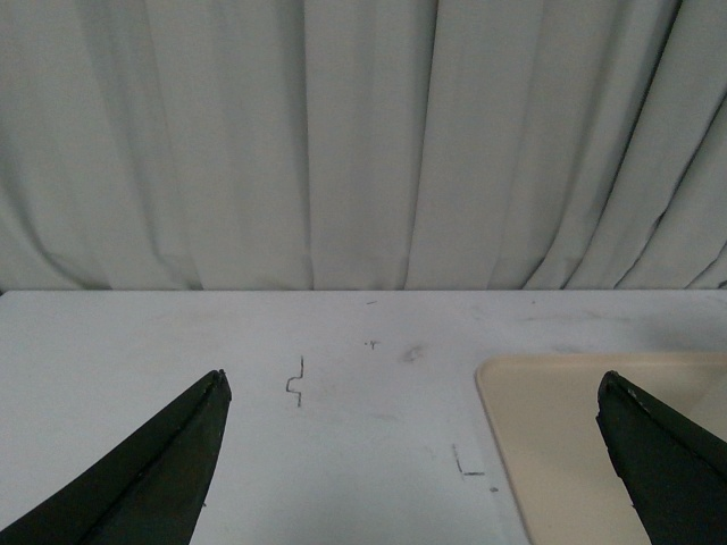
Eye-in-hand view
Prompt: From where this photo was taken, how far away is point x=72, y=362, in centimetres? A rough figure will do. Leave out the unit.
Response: 47

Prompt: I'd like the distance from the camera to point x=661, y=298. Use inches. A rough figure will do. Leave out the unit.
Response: 24

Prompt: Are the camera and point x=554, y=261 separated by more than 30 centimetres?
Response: Yes

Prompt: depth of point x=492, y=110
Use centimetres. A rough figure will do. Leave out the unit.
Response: 45

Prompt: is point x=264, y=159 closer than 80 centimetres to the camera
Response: Yes

